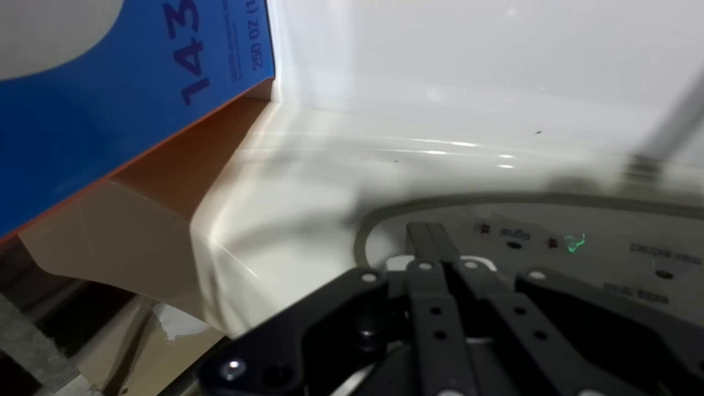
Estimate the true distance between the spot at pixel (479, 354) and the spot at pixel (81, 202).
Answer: The distance is about 9.9 inches.
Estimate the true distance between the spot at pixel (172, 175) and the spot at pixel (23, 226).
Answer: The distance is about 4.0 inches.
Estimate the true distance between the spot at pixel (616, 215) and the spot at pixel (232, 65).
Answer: The distance is about 7.4 inches.
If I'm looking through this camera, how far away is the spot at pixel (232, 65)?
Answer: 7.7 inches or so.
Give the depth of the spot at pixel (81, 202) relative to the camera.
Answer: The depth is 9.8 inches.
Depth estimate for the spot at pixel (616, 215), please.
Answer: It's roughly 6.9 inches from the lens.
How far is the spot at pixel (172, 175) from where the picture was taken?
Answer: 8.6 inches from the camera.
